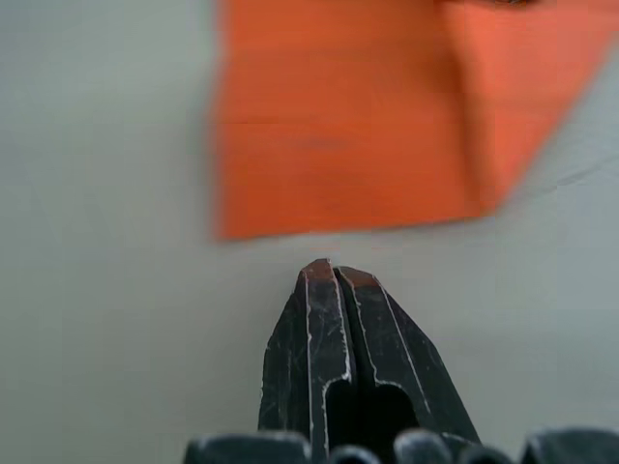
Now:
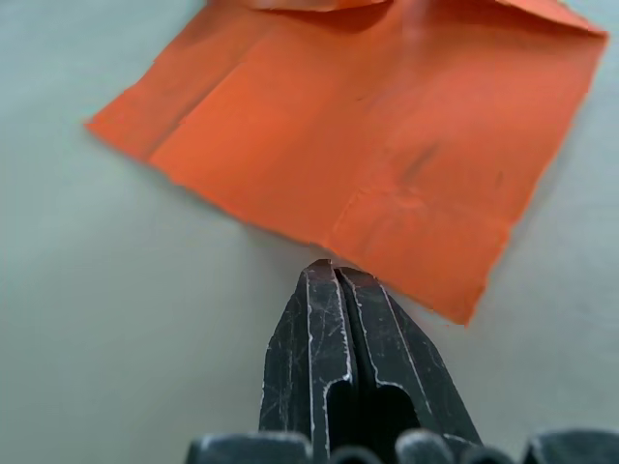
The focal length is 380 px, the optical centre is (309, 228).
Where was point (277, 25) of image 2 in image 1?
out of view
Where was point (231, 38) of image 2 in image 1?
out of view
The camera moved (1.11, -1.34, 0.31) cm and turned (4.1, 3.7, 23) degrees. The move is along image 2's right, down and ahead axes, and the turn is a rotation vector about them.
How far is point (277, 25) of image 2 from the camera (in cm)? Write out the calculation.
Match in image 1: out of view, so can't triangulate
Depth by eye: about 15.7 cm
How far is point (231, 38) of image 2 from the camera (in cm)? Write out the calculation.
Match in image 1: out of view, so can't triangulate
Depth by eye: about 16.1 cm
